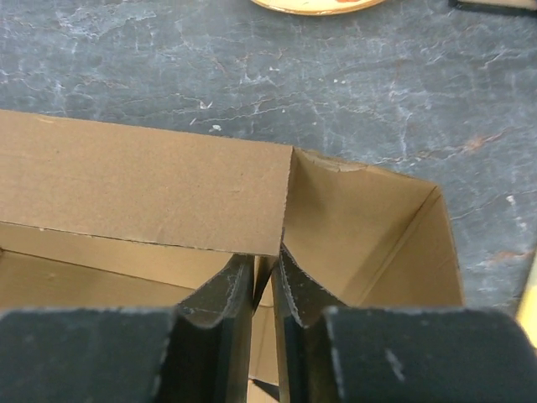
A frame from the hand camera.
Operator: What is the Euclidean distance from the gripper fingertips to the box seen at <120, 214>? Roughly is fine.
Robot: 63mm
